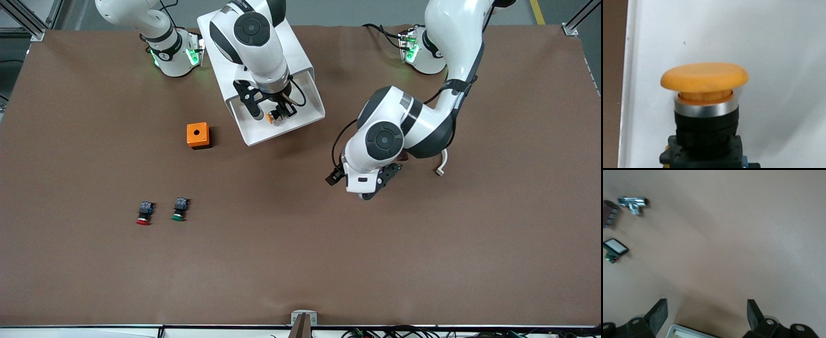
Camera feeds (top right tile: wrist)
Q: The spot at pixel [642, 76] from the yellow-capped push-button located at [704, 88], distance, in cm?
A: 9.0
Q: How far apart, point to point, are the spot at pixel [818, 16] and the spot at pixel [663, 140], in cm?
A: 13.9
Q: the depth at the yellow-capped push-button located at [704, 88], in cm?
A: 12.3
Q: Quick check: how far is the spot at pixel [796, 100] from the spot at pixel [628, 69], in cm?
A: 11.9
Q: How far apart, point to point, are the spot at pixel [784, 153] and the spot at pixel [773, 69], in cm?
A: 6.9
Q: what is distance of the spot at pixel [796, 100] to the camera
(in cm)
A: 20.7
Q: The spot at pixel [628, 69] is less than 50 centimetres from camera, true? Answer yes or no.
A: Yes
